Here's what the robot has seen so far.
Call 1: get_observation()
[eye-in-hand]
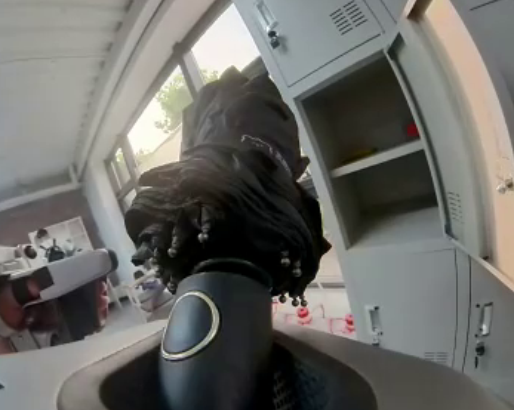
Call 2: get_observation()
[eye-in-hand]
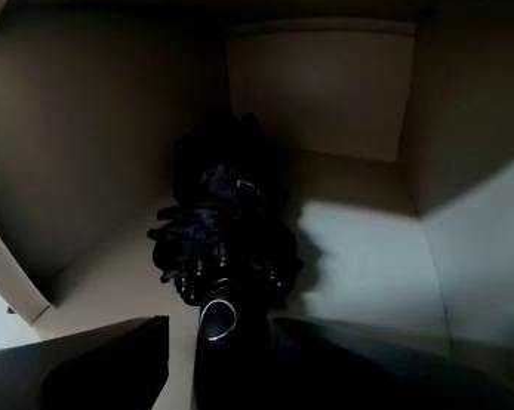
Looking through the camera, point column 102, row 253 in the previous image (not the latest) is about 0.176m away.
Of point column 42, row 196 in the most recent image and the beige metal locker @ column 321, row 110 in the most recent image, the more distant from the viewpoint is the beige metal locker @ column 321, row 110 in the most recent image.
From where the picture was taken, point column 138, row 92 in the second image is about 0.182m away.
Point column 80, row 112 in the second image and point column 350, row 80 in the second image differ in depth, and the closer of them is point column 80, row 112 in the second image.
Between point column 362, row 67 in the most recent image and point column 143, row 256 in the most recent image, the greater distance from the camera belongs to point column 362, row 67 in the most recent image.
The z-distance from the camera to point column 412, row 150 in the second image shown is 0.247m.
